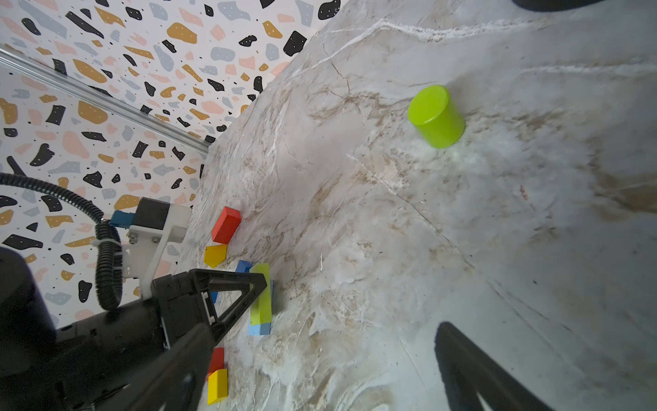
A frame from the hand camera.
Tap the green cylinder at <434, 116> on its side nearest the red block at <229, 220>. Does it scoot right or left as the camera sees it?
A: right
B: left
A
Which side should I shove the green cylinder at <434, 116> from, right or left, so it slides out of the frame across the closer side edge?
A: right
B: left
B
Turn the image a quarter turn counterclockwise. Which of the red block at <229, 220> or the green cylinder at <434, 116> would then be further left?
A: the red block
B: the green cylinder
B
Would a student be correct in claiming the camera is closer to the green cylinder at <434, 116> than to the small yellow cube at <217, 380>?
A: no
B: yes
B
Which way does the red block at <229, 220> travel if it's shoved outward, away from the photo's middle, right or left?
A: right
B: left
B
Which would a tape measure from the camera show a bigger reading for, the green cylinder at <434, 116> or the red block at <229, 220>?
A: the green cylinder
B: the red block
B
